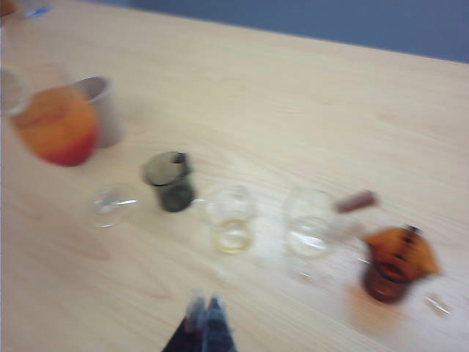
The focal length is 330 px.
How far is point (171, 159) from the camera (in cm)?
44.4
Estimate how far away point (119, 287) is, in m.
0.39
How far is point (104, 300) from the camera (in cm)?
38.0
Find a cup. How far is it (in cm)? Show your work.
Location: (95, 87)
Edges: (90, 77), (115, 143)
Size in pixels = √((115 − 90)² + (143 − 77)²) = 71 px
Physical size ≈ 10.8 cm
Distance = focal length × physical size / size in pixels = 330 × 10.8 / 71 = 50.2 cm
